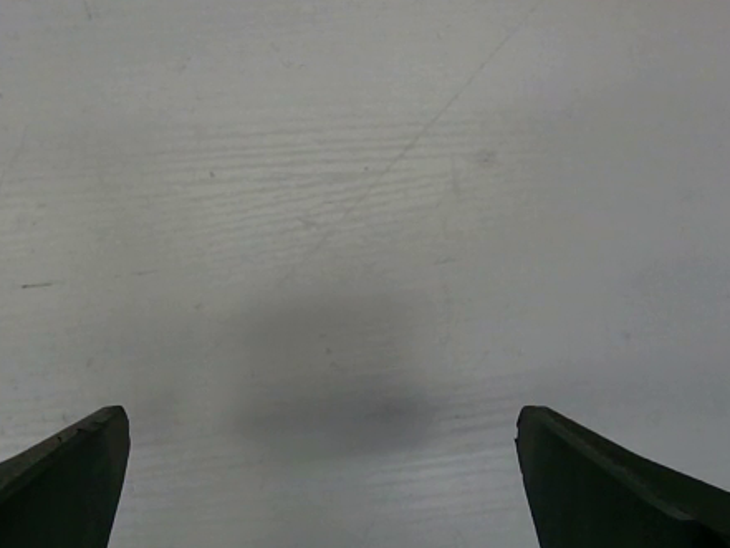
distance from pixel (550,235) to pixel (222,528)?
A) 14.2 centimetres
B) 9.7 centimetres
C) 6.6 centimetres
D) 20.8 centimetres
A

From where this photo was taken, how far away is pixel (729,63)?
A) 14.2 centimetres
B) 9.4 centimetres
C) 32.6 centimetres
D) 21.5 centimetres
D

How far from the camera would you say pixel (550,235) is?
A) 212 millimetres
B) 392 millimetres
A

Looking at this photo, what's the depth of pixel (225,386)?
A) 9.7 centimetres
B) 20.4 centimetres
B

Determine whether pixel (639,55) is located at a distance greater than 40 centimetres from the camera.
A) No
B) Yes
A

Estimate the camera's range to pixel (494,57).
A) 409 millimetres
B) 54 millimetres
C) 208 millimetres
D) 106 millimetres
C

